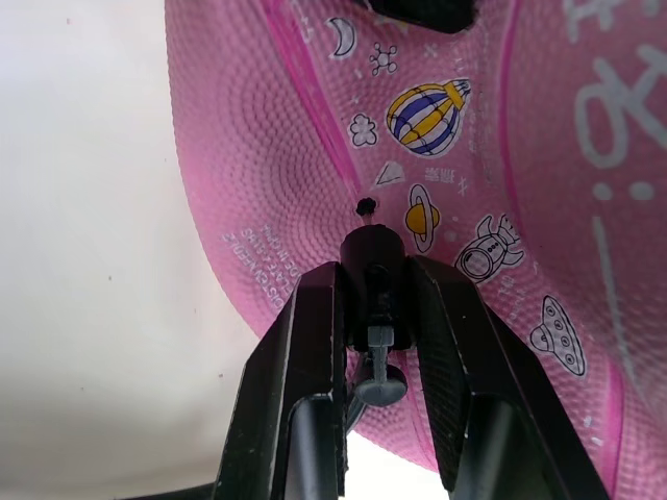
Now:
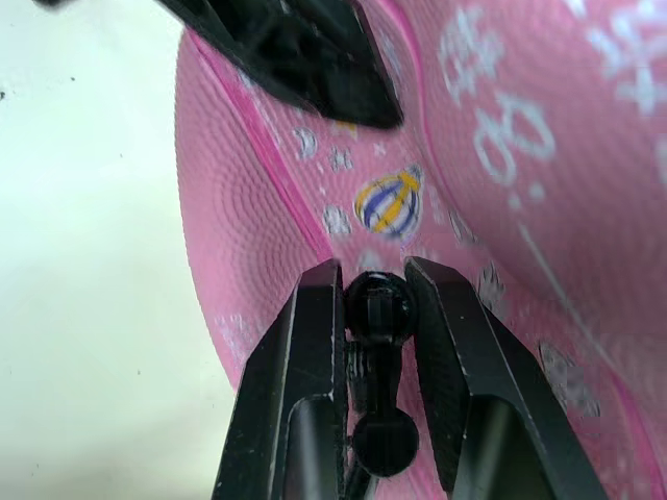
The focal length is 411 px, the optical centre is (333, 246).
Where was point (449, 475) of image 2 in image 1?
on the gripper
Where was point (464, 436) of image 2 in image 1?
on the gripper
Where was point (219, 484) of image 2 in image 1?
on the gripper
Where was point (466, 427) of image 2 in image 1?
on the gripper
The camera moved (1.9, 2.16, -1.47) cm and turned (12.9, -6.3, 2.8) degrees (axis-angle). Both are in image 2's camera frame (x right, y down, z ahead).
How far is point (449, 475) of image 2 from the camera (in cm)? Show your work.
In image 1: it moves with the camera, so can't triangulate
Depth ≈ 6.8 cm
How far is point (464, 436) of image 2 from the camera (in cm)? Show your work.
In image 1: it moves with the camera, so can't triangulate
Depth ≈ 6.1 cm
